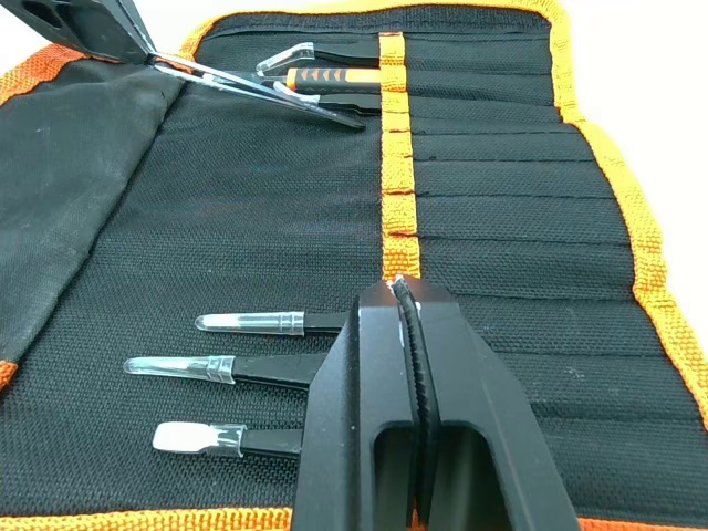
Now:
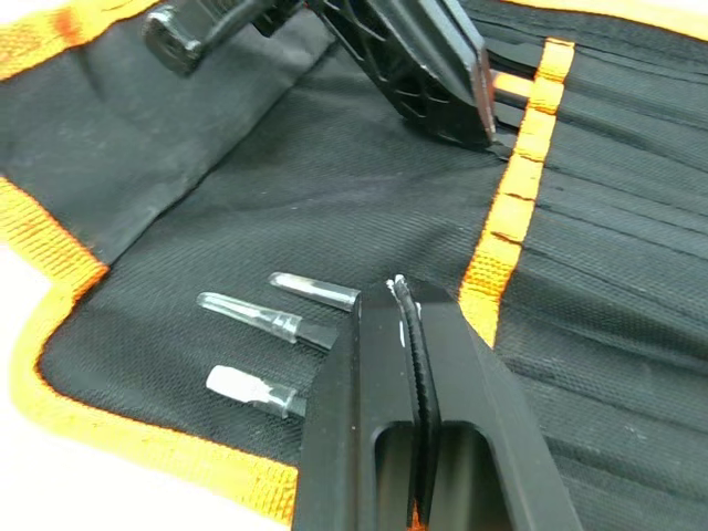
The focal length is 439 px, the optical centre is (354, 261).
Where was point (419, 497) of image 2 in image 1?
on the gripper
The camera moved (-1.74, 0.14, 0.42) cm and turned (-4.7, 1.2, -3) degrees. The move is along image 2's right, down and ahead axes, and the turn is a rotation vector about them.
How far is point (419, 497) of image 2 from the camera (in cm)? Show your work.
In image 1: it moves with the camera, so can't triangulate
Depth ≈ 6.2 cm
